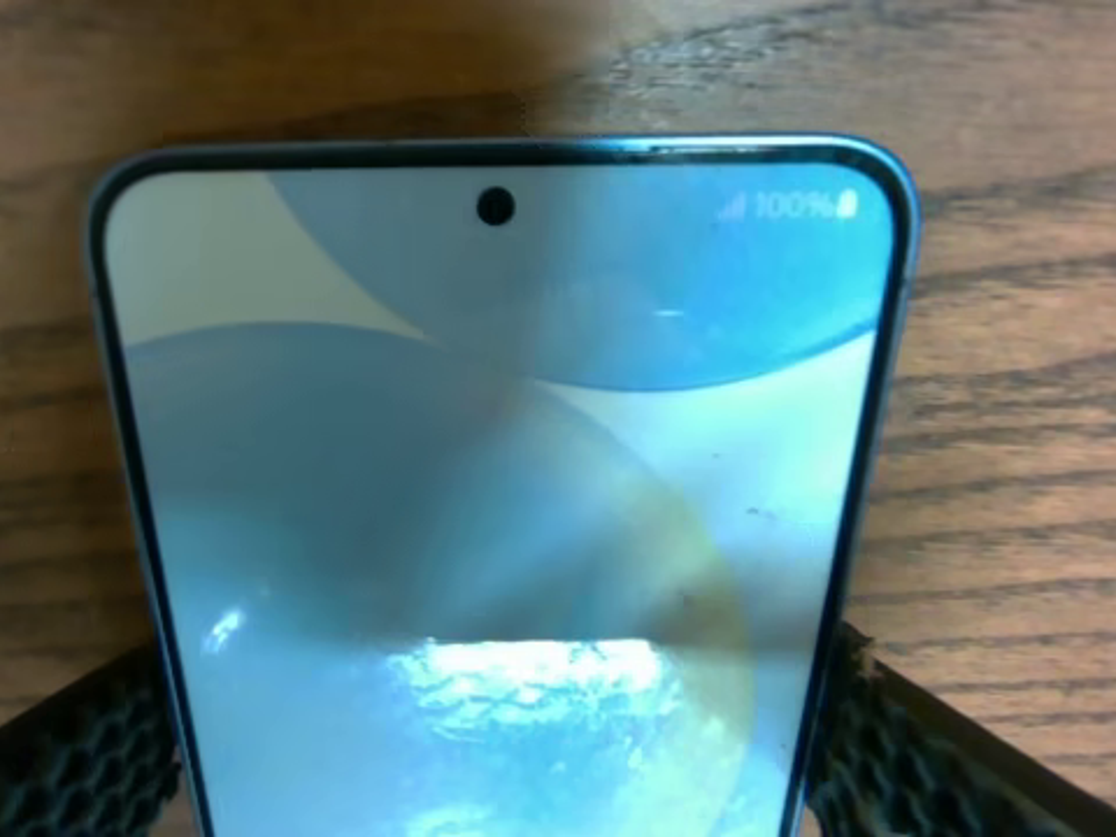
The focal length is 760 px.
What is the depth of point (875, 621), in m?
0.094
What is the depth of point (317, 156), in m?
0.068
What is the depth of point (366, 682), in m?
0.086
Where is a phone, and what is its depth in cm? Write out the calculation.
Location: (498, 363)
Edges: (130, 495), (865, 483)
Apparent size = sqrt((865 - 130)^2 + (495 - 483)^2) = 735 px
Physical size: about 7.6 cm
Depth = focal length * physical size / apparent size = 760 * 7.6 / 735 = 7.9 cm
